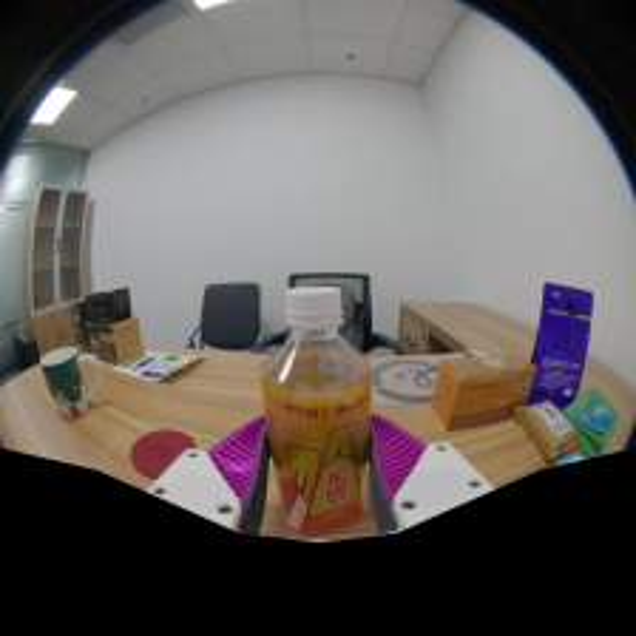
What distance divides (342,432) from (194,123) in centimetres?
226.6

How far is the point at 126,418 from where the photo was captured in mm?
246

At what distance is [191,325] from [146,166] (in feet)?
4.872

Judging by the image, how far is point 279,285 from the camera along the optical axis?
1583 millimetres

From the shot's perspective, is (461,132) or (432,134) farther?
(432,134)

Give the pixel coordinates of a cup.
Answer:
[63, 381]

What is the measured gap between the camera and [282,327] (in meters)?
1.638

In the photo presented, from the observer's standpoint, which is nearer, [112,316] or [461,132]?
[112,316]

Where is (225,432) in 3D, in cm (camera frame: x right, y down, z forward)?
(-11.5, 14.3, 26.5)

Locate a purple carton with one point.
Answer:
[560, 342]

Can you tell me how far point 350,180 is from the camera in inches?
55.90

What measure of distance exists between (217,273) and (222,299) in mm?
302

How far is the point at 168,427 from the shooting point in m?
0.255

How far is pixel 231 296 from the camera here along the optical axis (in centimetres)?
139.0

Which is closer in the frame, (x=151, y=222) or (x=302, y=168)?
(x=302, y=168)

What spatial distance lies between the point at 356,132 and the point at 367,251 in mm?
871

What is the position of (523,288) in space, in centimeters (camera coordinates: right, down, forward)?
(86.4, -12.0, 77.0)

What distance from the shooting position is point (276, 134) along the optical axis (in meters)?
1.355

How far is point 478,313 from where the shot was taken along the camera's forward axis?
964mm
